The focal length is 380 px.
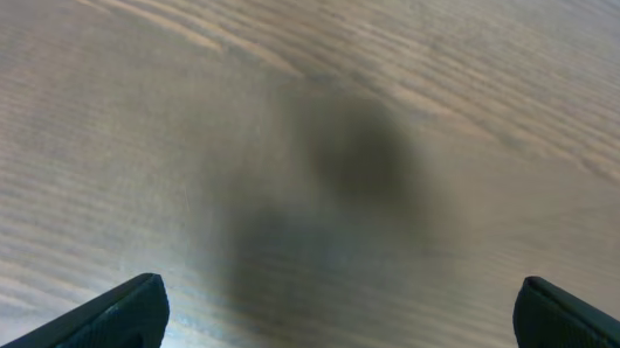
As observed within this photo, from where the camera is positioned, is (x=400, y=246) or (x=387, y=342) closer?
(x=387, y=342)

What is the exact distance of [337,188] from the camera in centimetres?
25.3

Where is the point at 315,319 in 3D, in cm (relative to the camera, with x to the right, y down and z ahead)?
(0.4, 8.5, 22.6)

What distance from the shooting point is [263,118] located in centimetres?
26.0

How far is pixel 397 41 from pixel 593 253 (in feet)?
0.740

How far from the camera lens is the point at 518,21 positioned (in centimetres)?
34.0

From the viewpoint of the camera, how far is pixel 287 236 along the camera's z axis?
0.238m

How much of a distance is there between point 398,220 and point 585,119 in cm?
21.1

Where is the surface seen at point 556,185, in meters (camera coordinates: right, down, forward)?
(0.197, 0.009, 0.288)

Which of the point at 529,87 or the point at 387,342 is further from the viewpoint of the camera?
the point at 529,87

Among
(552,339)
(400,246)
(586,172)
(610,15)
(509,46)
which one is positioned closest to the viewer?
(552,339)

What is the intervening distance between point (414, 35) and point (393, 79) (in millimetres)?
52

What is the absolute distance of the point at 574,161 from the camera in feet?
0.983

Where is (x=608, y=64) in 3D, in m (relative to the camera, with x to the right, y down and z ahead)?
(0.294, -0.107, 0.346)

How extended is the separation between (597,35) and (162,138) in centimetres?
41.6

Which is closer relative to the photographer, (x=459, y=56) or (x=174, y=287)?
(x=174, y=287)

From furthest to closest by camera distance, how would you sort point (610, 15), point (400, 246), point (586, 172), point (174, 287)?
point (610, 15) > point (586, 172) > point (400, 246) > point (174, 287)

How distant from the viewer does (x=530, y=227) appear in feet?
0.893

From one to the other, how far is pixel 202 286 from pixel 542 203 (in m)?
0.250

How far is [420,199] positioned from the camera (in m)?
0.262

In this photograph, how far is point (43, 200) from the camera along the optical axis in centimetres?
22.0

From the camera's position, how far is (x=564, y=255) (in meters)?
0.270

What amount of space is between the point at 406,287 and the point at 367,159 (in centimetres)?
8.9
